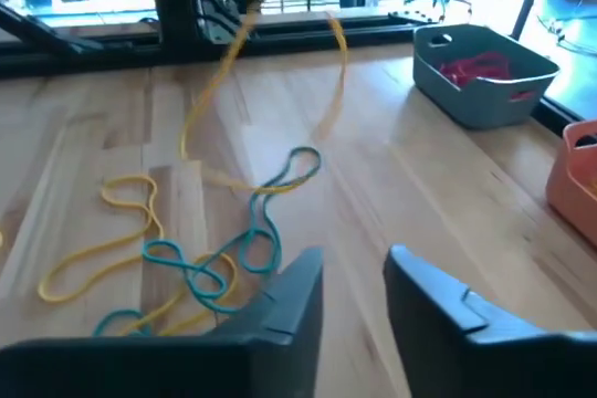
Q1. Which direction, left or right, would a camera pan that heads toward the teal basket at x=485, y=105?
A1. right

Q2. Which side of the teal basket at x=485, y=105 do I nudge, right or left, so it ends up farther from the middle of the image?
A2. left

